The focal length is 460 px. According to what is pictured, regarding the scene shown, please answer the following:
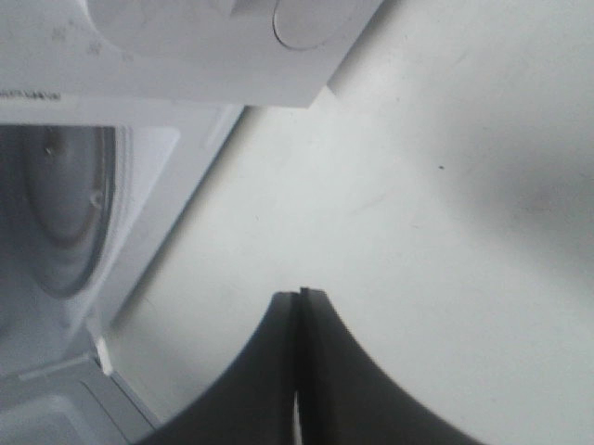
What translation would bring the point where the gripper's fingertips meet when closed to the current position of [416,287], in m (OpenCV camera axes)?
(0.050, 0.004, 0.075)

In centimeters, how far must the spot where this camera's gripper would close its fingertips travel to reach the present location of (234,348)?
18.6

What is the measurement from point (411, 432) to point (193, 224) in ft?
0.88

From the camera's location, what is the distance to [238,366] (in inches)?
3.19

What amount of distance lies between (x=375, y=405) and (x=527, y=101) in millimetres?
128

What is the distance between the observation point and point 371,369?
0.08 metres

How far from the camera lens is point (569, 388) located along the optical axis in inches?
6.12

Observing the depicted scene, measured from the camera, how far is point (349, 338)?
0.09m

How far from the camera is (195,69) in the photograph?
0.15 m

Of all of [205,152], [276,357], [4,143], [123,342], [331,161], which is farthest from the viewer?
[123,342]

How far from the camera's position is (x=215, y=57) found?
0.15 meters

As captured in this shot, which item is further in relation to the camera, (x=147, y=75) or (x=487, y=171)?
(x=487, y=171)

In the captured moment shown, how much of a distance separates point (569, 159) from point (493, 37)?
0.05 m

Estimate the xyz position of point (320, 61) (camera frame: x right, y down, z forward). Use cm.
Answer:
(0.9, -5.4, 17.6)

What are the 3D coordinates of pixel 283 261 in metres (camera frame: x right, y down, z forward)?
(-0.007, 0.032, 0.254)

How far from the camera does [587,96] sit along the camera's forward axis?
14.5 centimetres

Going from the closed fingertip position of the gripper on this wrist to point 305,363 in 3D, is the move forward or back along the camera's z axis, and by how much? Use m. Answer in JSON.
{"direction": "back", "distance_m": 0.026}

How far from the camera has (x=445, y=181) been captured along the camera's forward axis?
0.595 feet

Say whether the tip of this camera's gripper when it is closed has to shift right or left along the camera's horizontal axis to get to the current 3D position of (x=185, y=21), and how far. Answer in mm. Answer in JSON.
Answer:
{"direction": "left", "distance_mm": 27}

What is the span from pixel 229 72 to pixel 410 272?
4.30 inches

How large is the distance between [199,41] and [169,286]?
0.841 feet

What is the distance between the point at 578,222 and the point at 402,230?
66mm

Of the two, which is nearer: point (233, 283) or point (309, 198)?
point (309, 198)

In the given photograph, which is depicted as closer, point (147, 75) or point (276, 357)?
point (276, 357)

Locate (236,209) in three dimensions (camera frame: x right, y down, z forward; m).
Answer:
(-0.037, 0.003, 0.281)

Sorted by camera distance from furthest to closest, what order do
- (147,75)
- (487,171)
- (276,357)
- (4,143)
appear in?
(4,143), (487,171), (147,75), (276,357)

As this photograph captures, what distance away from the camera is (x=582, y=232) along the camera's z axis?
0.15m
